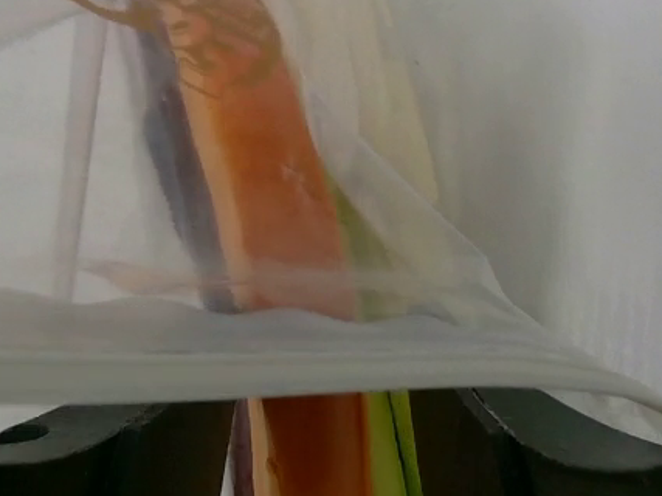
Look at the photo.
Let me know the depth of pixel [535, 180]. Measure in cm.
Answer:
19.5
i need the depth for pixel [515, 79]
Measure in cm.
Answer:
20.1
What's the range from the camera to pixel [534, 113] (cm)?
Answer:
19.7
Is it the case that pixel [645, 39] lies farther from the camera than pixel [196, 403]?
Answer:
Yes.
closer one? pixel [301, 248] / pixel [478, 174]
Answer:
pixel [301, 248]
